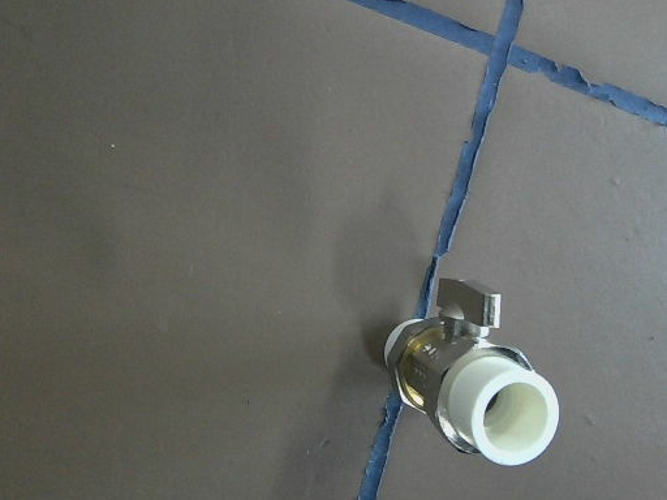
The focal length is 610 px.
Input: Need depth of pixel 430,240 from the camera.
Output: 29.1 cm
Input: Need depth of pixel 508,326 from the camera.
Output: 30.1 cm
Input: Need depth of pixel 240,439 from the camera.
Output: 28.1 cm
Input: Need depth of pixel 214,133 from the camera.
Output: 27.1 cm
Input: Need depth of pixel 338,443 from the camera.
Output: 28.9 cm
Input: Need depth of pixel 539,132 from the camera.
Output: 29.8 cm
